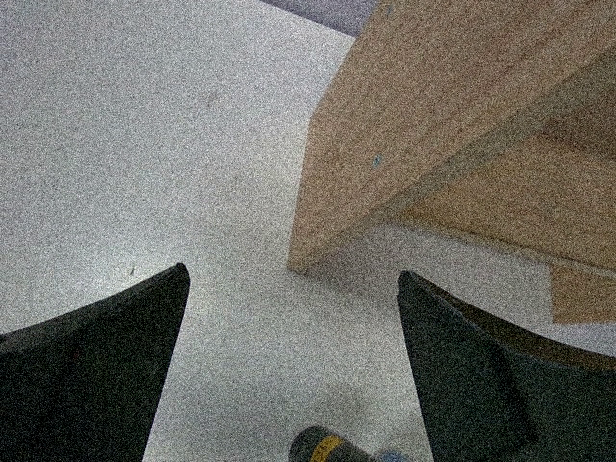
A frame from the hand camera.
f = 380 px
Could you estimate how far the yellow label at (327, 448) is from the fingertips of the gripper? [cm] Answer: It measures 23.2 centimetres.
